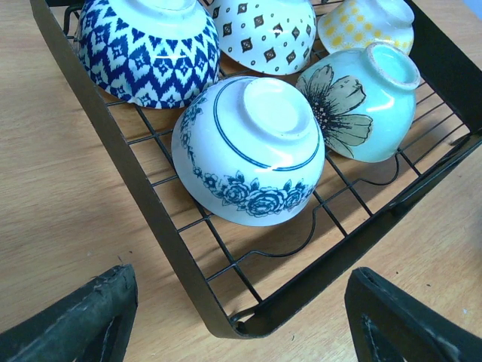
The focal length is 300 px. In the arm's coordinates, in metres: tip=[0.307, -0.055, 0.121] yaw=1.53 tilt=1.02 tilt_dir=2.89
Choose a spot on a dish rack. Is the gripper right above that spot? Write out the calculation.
Dish rack: at (254, 296)
Spot straight below the gripper: (205, 304)
Offset right in the image ≈ 0.042 m
Offset up in the image ≈ 0.012 m
Image right, in the arm's axes = (cos(yaw), sin(yaw)) = (cos(1.53), sin(1.53)) = (0.041, 0.999)
Image up, in the arm's axes = (-sin(yaw), cos(yaw)) = (-0.999, 0.041)
Move = offset right · image right + offset up · image up = 0.042 · (0.041, 0.999) + 0.012 · (-0.999, 0.041) = (-0.010, 0.042) m
Goal = tip + move = (0.307, -0.055) + (-0.010, 0.042) = (0.297, -0.013) m
Length of the move = √((-0.010)² + 0.042²) = 0.043 m
Lined up (within 0.02 m)? 0.043 ≥ 0.02, so no
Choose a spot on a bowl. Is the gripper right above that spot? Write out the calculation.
Bowl: at (248, 146)
Spot straight below the gripper: (205, 304)
Offset right in the image ≈ 0.017 m
Offset up in the image ≈ 0.085 m
Image right, in the arm's axes = (cos(yaw), sin(yaw)) = (cos(1.53), sin(1.53)) = (0.041, 0.999)
Image up, in the arm's axes = (-sin(yaw), cos(yaw)) = (-0.999, 0.041)
Move = offset right · image right + offset up · image up = 0.017 · (0.041, 0.999) + 0.085 · (-0.999, 0.041) = (-0.084, 0.020) m
Goal = tip + move = (0.307, -0.055) + (-0.084, 0.020) = (0.223, -0.035) m
Length of the move = √((-0.084)² + 0.020²) = 0.086 m
Lined up (within 0.02 m)? 0.086 ≥ 0.02, so no
